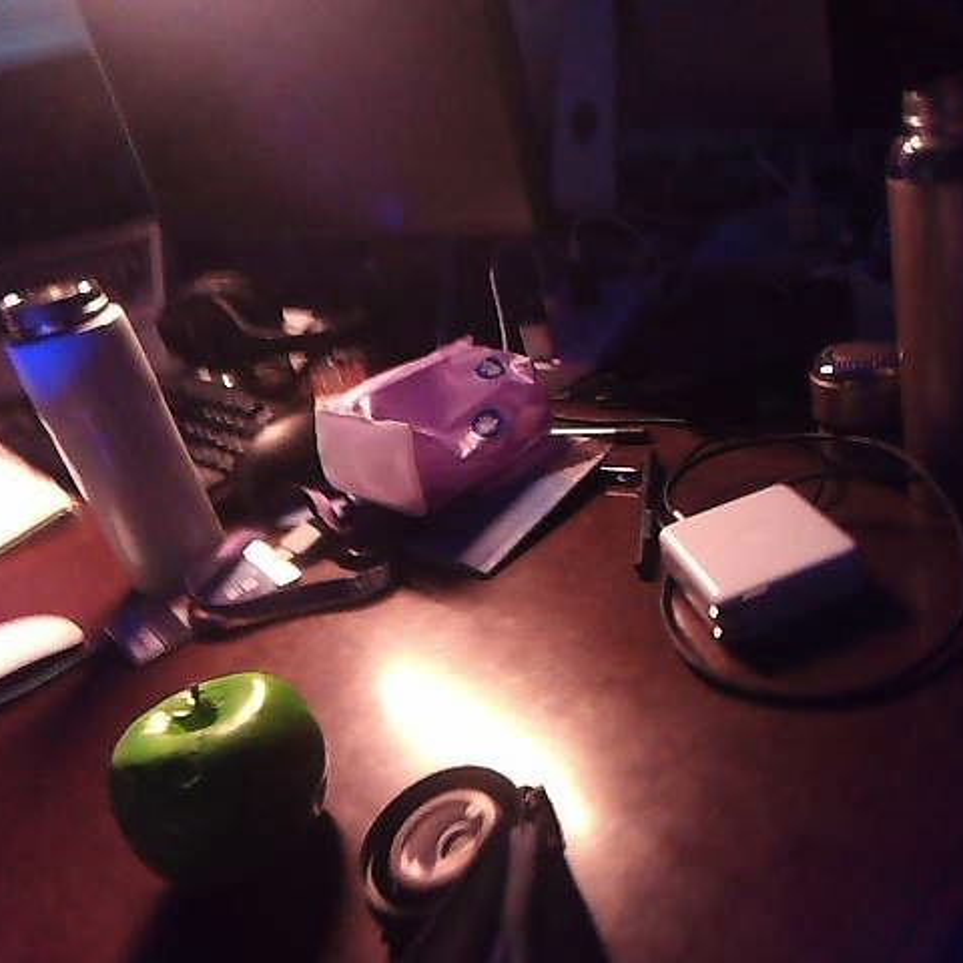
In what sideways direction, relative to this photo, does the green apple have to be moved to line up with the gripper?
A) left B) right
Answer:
B)
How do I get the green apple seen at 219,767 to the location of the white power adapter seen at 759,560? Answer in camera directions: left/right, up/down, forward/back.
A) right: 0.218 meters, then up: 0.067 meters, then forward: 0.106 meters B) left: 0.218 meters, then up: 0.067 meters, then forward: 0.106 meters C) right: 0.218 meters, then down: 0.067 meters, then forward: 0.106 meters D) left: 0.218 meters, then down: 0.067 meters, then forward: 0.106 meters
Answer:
A)
